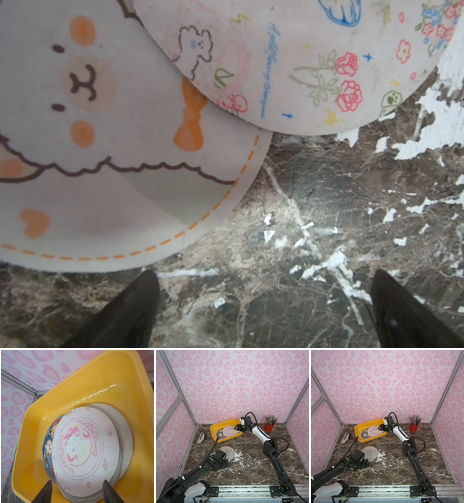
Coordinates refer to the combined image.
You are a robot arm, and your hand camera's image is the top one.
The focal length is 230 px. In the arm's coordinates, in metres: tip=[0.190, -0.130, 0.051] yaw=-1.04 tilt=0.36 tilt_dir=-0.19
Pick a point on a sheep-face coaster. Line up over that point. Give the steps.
Sheep-face coaster: pixel (63, 122)
Spot straight below the gripper: (248, 226)
Error right in the picture ≈ -0.081 m
Error up in the picture ≈ 0.059 m
Picture right, in the arm's axes = (cos(yaw), sin(yaw)) = (cos(-1.04), sin(-1.04)) = (0.506, -0.862)
Picture up, in the arm's axes = (-sin(yaw), cos(yaw)) = (0.862, 0.506)
Move = error right × picture right + error up × picture up = -0.081 × (0.506, -0.862) + 0.059 × (0.862, 0.506) = (0.010, 0.100) m
Goal = tip + move = (0.190, -0.130) + (0.010, 0.100) = (0.200, -0.030) m
Length of the move = √(0.010² + 0.100²) = 0.100 m
Already lined up (within 0.02 m)? 0.100 ≥ 0.02, so no
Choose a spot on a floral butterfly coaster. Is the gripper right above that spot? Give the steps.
Floral butterfly coaster: pixel (299, 31)
Spot straight below the gripper: (248, 226)
Error right in the picture ≈ 0.028 m
Error up in the picture ≈ 0.099 m
Picture right, in the arm's axes = (cos(yaw), sin(yaw)) = (cos(-1.04), sin(-1.04)) = (0.506, -0.862)
Picture up, in the arm's axes = (-sin(yaw), cos(yaw)) = (0.862, 0.506)
Move = error right × picture right + error up × picture up = 0.028 × (0.506, -0.862) + 0.099 × (0.862, 0.506) = (0.100, 0.026) m
Goal = tip + move = (0.190, -0.130) + (0.100, 0.026) = (0.290, -0.104) m
Length of the move = √(0.100² + 0.026²) = 0.103 m
Lined up (within 0.02 m)? 0.103 ≥ 0.02, so no
